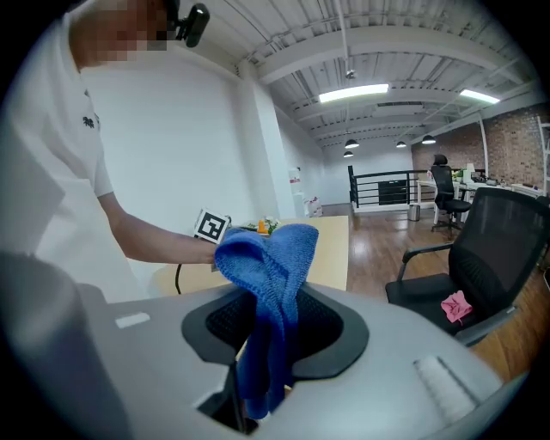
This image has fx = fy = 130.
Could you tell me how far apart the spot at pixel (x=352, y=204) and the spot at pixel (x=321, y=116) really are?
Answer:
About 9.7 feet, straight-line.
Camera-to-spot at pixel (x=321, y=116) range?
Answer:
It's 10.9 feet away.
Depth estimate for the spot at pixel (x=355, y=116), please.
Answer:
Its depth is about 10.9 feet.
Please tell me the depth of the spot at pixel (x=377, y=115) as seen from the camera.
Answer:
It's 8.8 feet away.
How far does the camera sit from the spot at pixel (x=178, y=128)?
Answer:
I'd say 2.5 feet.
